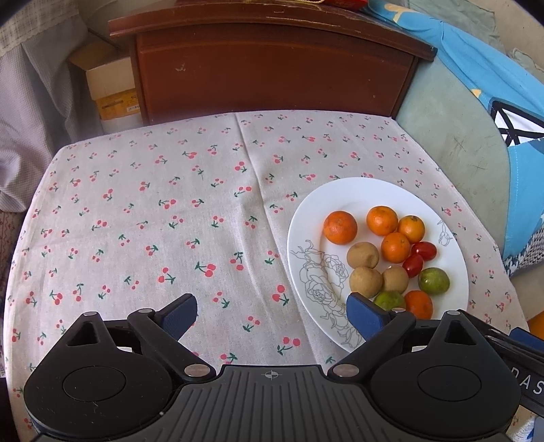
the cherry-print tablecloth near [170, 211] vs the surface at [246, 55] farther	The surface at [246, 55].
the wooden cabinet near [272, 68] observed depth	30 cm.
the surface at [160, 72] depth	27 cm.
